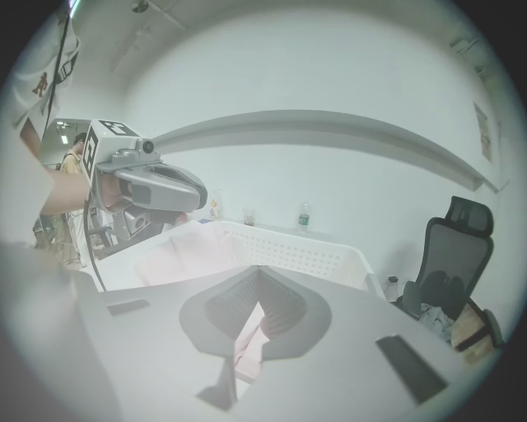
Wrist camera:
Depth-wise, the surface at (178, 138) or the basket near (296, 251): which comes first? basket near (296, 251)
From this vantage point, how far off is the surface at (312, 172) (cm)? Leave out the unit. 73
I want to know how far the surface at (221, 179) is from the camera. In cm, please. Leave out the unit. 94
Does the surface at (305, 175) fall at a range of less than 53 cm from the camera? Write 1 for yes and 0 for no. 0
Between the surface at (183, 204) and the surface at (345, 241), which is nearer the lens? surface at (183, 204)
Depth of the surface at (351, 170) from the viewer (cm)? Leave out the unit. 65
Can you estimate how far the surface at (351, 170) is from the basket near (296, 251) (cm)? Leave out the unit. 70
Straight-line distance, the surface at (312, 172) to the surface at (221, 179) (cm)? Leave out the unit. 67
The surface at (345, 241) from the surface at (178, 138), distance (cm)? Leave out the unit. 168
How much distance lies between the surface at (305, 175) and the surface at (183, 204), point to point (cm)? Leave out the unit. 75
